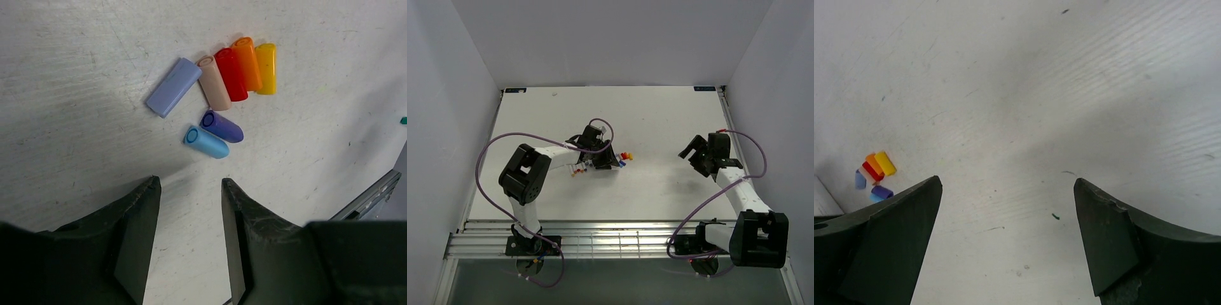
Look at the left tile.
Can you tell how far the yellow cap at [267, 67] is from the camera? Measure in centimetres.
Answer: 15.3
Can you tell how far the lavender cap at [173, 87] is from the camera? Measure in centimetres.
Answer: 12.2
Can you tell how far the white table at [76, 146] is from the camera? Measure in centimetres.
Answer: 11.5
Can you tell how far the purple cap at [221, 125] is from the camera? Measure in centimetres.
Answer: 15.0
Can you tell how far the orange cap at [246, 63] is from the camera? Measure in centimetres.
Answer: 14.1
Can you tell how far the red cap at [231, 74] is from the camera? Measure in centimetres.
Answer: 13.8
